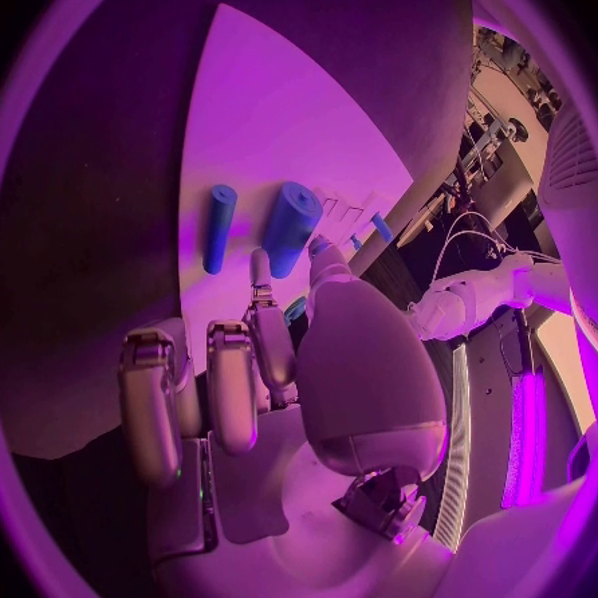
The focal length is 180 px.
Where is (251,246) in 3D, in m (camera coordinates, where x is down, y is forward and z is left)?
(-0.037, 0.151, 0.041)

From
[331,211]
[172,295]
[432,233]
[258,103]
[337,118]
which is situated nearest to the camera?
[258,103]

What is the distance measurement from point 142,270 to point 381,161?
23.7 cm

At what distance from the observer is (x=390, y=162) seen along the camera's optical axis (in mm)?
184

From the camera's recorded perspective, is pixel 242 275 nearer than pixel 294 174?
No

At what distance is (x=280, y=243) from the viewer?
130 mm

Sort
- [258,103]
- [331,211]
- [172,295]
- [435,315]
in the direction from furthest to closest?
[435,315]
[331,211]
[172,295]
[258,103]

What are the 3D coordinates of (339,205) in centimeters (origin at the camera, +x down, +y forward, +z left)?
(-7.3, 16.4, -4.0)

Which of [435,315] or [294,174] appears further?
[435,315]

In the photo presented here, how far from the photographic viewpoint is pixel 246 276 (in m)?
0.18

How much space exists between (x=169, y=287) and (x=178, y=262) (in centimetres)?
2.5

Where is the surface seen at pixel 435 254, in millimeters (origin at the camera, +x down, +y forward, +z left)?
(-489, 1983, -1826)

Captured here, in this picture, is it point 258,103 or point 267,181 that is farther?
point 267,181

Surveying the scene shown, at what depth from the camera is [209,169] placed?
7.8 centimetres

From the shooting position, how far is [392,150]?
16.6 centimetres

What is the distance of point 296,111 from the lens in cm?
8.1

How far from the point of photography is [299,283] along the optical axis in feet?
1.02

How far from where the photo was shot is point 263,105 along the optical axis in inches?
2.70

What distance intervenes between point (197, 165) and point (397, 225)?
1.970ft

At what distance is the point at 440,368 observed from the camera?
78.69 inches

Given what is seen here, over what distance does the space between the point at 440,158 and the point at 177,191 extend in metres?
0.51

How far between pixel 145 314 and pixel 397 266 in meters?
2.62

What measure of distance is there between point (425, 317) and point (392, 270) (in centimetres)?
199.8
